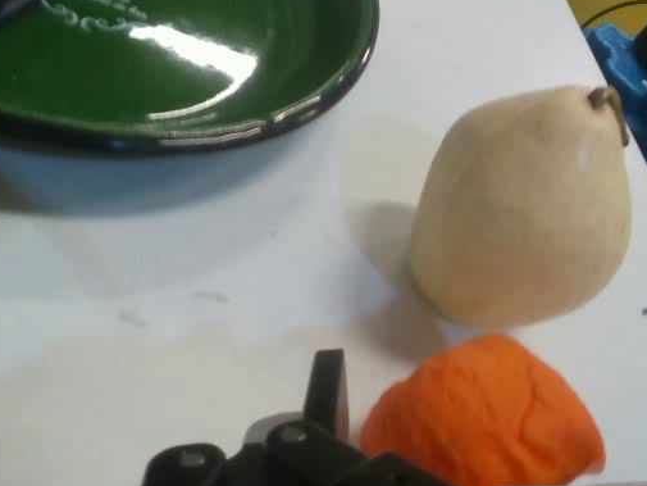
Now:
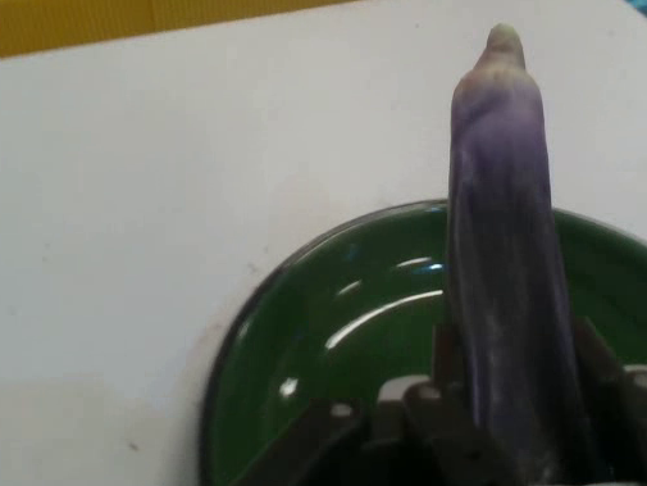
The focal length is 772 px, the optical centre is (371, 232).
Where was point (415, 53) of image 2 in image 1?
out of view
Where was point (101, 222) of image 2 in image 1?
out of view
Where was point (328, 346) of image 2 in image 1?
out of view
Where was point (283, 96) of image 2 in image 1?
out of view
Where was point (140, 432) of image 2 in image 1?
out of view
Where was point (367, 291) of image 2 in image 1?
out of view
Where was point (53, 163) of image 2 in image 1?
out of view
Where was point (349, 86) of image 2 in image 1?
out of view
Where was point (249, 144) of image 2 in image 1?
out of view
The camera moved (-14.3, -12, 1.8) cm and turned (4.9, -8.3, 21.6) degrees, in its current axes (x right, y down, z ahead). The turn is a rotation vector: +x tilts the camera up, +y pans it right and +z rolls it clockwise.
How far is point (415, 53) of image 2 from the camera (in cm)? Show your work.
Same point in image 1: out of view, so can't triangulate
Depth ~ 50.6 cm
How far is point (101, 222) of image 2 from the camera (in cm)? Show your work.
Same point in image 1: out of view, so can't triangulate
Depth ~ 37.7 cm
